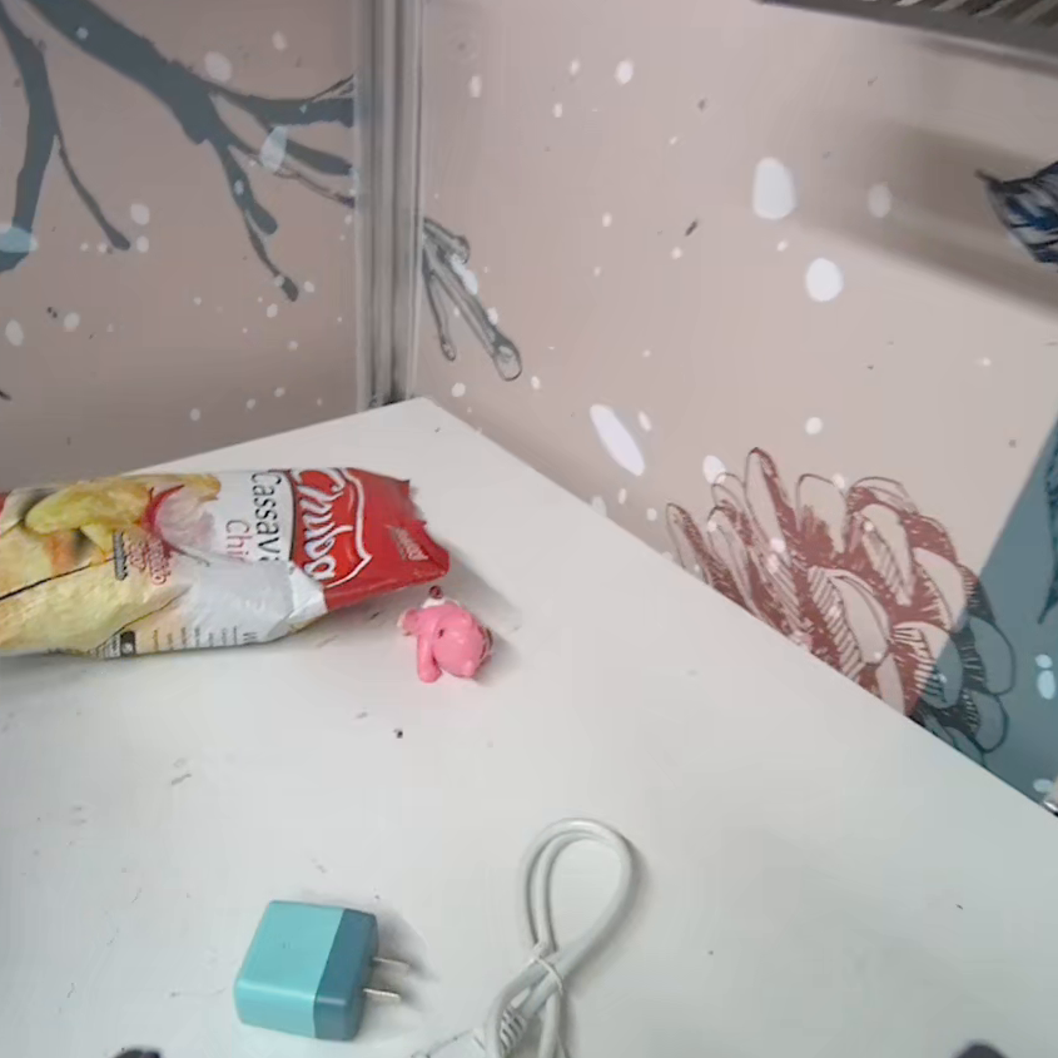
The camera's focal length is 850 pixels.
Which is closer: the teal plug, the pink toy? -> the teal plug
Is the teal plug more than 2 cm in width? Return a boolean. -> true
